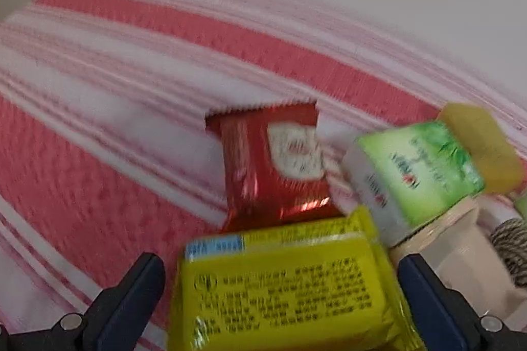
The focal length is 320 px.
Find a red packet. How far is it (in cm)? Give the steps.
Pixel: (271, 150)
Edges: (225, 172), (321, 156)
Size in pixels = √((321 - 225)² + (172 - 156)²) = 97 px
Physical size ≈ 4.0 cm
Distance from the camera = focal length · physical size / size in pixels = 320 · 4.0 / 97 = 13.2 cm
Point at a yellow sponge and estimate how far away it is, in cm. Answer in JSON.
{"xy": [476, 130], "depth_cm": 17.0}
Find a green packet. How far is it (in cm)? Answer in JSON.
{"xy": [410, 173], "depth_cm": 12.8}
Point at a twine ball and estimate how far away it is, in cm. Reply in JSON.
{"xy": [524, 252], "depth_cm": 11.1}
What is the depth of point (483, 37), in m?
0.248
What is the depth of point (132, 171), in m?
0.143
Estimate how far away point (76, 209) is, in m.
0.125
